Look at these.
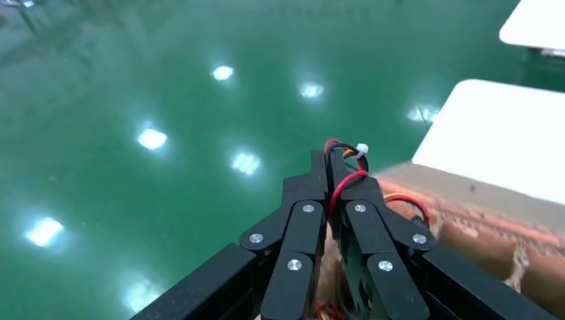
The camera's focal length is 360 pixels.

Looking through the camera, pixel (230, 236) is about 1.65 m away.
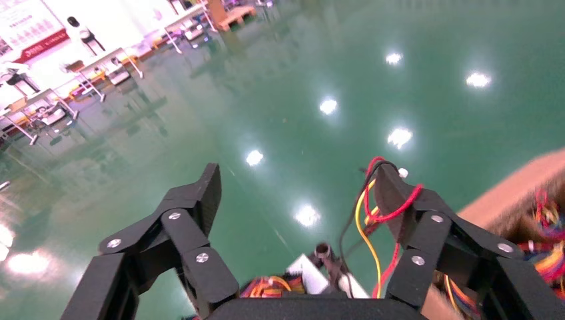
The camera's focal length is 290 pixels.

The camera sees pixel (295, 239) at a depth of 1.82 m.
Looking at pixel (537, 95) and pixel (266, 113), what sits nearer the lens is pixel (537, 95).
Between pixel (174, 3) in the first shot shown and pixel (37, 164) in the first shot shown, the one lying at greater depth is pixel (174, 3) in the first shot shown.
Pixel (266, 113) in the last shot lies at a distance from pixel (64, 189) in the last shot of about 2.59 m.
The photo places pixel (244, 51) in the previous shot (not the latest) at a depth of 2.71 m.
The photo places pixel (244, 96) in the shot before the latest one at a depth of 2.34 m.
